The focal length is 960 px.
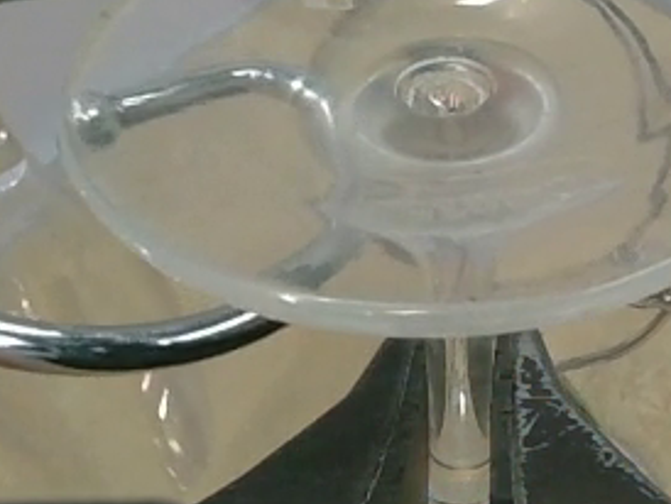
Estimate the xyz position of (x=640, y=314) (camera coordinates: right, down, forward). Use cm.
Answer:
(15.6, 3.3, 47.6)

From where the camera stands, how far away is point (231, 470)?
0.452 m

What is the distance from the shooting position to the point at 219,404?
18.74 inches

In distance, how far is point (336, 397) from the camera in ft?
1.536

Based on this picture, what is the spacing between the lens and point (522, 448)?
9.3cm

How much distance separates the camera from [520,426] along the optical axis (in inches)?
3.87

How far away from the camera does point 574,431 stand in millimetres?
97

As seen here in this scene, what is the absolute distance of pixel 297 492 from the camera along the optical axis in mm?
84

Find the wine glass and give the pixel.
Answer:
(442, 135)

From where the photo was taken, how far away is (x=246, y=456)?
456 millimetres

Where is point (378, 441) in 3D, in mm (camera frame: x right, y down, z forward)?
(5, 19, 97)
